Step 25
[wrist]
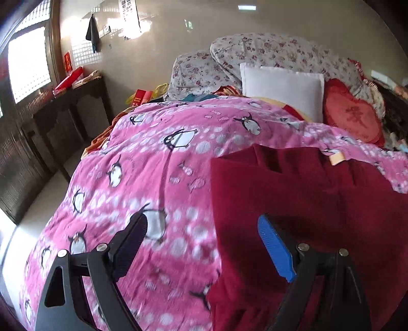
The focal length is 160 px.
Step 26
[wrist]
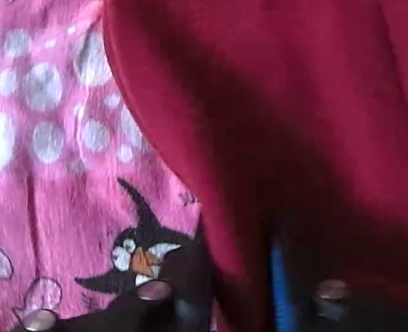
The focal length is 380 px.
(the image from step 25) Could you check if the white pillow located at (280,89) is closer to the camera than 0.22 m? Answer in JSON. {"result": false}
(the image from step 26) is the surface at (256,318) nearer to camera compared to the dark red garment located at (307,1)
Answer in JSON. {"result": true}
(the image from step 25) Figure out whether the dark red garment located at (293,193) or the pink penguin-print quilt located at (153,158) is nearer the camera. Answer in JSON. {"result": "dark red garment"}
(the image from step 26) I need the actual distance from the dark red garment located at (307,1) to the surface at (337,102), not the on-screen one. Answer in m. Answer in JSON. {"result_m": 0.052}
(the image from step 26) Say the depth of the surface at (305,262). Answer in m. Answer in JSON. {"result_m": 0.090}
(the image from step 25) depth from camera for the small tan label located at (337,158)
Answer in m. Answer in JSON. {"result_m": 0.172}
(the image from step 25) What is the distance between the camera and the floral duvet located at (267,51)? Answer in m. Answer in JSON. {"result_m": 0.542}
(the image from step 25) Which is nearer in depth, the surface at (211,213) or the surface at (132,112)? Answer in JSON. {"result": "surface at (211,213)"}
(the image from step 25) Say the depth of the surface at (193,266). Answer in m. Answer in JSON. {"result_m": 0.147}
